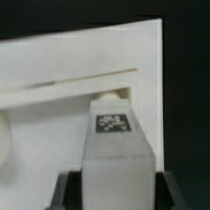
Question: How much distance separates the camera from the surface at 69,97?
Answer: 14.8 cm.

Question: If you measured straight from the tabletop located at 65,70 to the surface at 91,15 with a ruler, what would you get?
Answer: 4.4 cm.

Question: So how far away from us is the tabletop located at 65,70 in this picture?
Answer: 11.9 cm.

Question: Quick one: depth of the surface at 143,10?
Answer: 14.3 cm.

